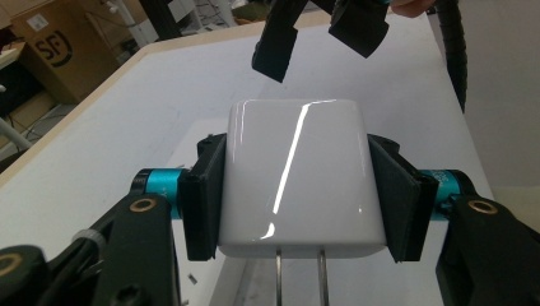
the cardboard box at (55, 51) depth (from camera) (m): 2.026
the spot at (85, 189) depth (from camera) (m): 0.293
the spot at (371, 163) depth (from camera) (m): 0.078
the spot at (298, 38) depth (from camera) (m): 0.420
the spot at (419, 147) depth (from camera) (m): 0.219
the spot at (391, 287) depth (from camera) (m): 0.155
